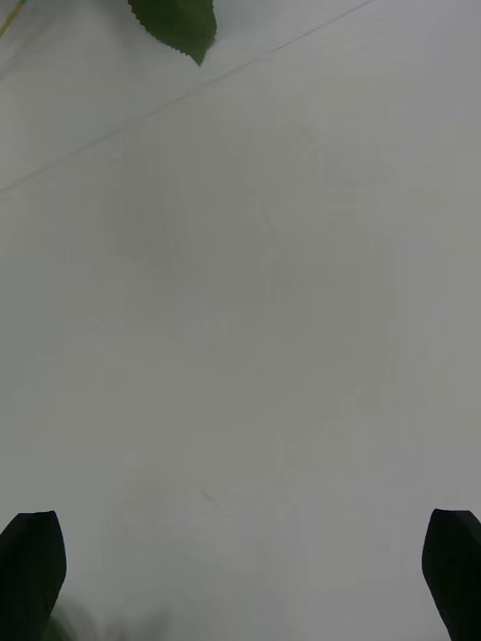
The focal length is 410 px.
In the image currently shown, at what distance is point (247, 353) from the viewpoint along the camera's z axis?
288mm

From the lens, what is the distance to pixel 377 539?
0.278m

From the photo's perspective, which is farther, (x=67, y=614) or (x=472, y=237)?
(x=67, y=614)

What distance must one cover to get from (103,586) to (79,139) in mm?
342

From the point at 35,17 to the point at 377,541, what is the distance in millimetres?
458

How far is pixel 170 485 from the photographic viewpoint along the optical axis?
300 millimetres

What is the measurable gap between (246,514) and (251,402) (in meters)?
0.082

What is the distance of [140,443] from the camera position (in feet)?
0.993

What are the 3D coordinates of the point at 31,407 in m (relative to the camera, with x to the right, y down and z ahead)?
(-0.164, 0.068, 0.316)

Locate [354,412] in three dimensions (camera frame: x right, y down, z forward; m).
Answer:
(0.077, 0.063, 0.278)

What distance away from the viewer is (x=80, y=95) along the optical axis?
303mm

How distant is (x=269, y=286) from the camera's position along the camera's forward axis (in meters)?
0.285

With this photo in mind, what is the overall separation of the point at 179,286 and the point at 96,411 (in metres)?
0.115

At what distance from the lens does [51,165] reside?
308mm

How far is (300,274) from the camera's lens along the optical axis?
28.1 cm

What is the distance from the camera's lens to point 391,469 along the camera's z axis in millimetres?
275

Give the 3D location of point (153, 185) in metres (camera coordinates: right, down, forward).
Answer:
(-0.063, -0.098, 0.296)

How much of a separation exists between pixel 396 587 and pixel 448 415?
0.123 m
